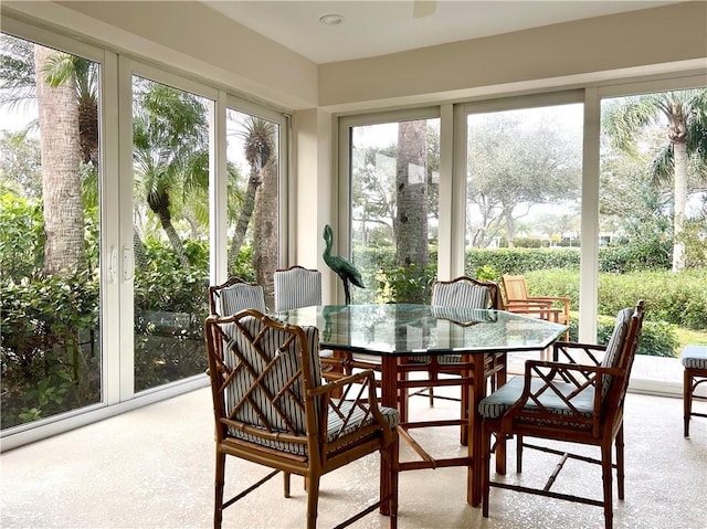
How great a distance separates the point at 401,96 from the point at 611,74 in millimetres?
1610

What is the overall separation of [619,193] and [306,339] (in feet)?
11.0

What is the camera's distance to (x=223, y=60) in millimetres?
3938

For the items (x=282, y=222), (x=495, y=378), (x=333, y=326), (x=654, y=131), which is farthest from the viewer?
(x=282, y=222)

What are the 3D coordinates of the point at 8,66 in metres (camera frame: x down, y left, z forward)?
(-1.07, 1.86, 2.96)

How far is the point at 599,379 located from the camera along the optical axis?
206 cm

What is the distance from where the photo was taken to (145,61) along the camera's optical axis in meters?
3.72

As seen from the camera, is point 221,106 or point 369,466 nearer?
point 369,466

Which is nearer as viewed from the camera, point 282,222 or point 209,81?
point 209,81

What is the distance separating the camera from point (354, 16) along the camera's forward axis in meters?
3.91

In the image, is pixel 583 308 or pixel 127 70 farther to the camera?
pixel 583 308

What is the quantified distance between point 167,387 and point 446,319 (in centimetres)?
217

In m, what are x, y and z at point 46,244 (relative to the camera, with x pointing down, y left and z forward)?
(-0.11, 1.77, 3.18)

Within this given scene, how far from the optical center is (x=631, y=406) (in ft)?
12.5

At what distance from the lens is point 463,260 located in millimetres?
4797

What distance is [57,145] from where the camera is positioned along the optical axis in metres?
3.24

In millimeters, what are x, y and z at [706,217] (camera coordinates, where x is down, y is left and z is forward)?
(-337, -2508, 3910)

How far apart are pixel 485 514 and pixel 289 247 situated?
11.3 ft

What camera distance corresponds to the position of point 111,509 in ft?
7.64

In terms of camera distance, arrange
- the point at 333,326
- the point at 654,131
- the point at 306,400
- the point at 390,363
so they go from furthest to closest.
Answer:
the point at 654,131 > the point at 333,326 > the point at 390,363 > the point at 306,400

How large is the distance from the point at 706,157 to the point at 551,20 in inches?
57.6

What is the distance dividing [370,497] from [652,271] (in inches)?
113

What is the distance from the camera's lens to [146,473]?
2689mm
